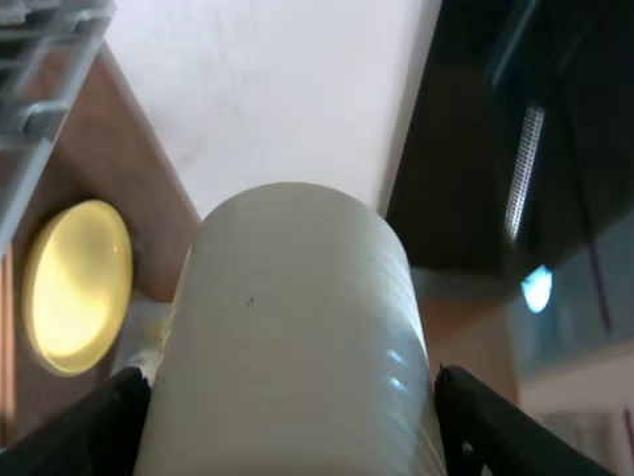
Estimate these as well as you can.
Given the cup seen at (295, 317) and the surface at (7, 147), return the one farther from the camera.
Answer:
surface at (7, 147)
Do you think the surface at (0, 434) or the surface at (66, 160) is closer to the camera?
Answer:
surface at (0, 434)
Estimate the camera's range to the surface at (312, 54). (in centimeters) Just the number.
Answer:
48.1
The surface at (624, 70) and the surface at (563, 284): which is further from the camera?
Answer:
surface at (563, 284)
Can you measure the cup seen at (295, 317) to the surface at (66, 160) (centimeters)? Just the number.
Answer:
44.4
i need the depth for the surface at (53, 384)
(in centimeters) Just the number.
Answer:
43.1
